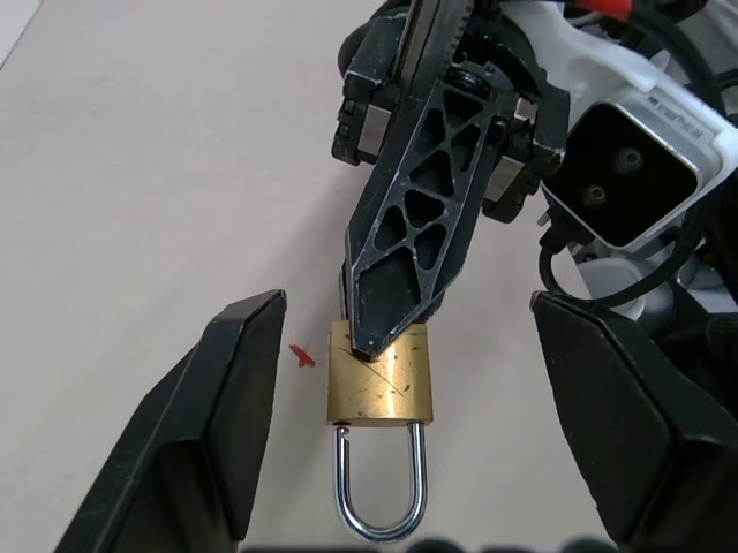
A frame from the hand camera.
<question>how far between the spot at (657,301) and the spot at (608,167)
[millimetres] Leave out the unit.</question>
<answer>327</answer>
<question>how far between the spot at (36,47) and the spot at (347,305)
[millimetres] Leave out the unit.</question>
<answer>392</answer>
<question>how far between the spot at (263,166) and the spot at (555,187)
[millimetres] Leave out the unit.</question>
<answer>191</answer>
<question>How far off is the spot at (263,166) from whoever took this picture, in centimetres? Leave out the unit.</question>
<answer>28.9</answer>
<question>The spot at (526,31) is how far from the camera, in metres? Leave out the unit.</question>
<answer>0.130</answer>
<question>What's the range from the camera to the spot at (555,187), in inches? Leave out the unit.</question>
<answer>6.1</answer>
